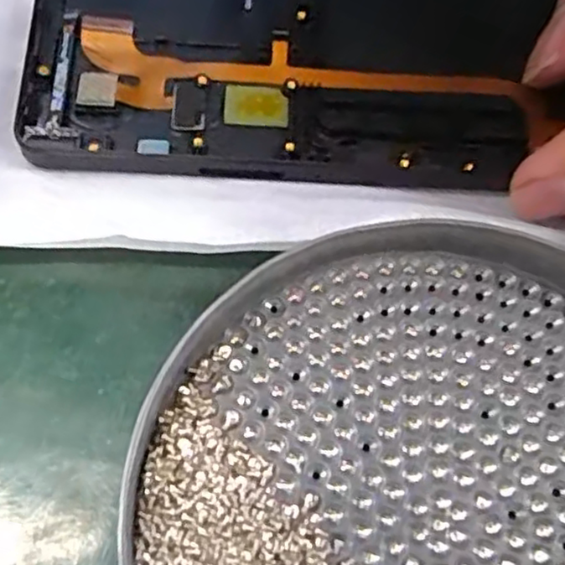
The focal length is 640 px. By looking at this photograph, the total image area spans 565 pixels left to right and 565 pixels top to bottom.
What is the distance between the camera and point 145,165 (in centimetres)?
14.7

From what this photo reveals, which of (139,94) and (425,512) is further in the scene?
(139,94)

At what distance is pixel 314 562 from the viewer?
0.356ft

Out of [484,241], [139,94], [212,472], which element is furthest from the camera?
[139,94]

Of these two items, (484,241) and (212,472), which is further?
(484,241)

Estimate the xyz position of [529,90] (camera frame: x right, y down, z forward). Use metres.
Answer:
(0.058, -0.044, 0.165)

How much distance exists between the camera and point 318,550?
0.360ft

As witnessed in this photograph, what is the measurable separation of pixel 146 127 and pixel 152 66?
0.058ft

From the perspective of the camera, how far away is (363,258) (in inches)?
5.43

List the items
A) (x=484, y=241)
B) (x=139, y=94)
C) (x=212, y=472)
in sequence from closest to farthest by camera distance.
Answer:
(x=212, y=472)
(x=484, y=241)
(x=139, y=94)

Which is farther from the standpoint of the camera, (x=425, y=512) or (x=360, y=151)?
(x=360, y=151)

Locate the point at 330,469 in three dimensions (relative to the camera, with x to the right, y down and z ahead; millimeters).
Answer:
(9, 35, 117)

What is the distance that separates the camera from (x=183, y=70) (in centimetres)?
16.0

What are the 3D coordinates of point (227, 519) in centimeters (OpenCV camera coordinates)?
(-1.0, 4.3, 11.0)

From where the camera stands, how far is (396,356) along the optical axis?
0.129 metres

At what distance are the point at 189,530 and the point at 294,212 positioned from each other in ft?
0.227

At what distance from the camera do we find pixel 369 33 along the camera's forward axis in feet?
0.575

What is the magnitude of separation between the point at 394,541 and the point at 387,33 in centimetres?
12.6

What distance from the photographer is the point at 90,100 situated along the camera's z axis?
153 mm

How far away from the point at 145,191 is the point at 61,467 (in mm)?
61

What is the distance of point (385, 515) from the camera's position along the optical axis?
11.5 cm

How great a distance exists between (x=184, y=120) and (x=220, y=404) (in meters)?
0.069

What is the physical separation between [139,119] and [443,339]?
8.4 centimetres
